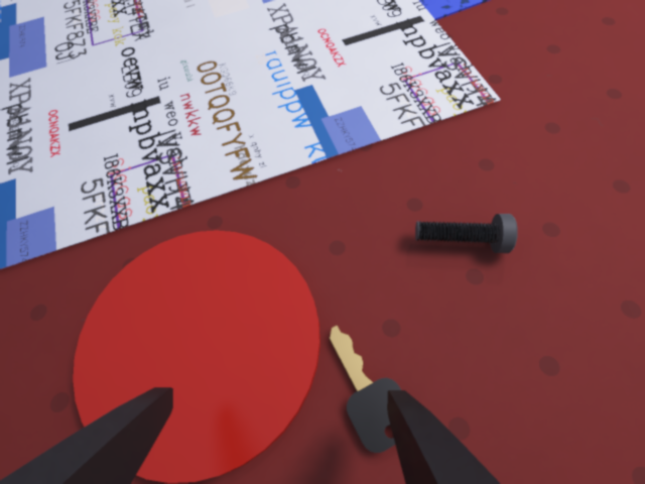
1. which one closer to camera, the coaster at x=205, y=347 or the point at x=13, y=265?
The closer one is the coaster at x=205, y=347.
2. which one closer to camera, the point at x=202, y=347 or the point at x=197, y=101?
The closer one is the point at x=202, y=347.
3. which one closer to camera, the point at x=565, y=278 or the point at x=573, y=452?
The closer one is the point at x=573, y=452.
4. Say the depth of the key at x=366, y=397.
Roughly 13.2 centimeters from the viewpoint.
5. please estimate depth for the bolt at x=473, y=232
14.9 centimeters, roughly.
6. Between the key at x=366, y=397 and the coaster at x=205, y=347, what's the distance?
The distance is about 6.0 centimeters.
7. Could you estimate how far the point at x=448, y=361 is from the camera?
13.9 centimeters or so.
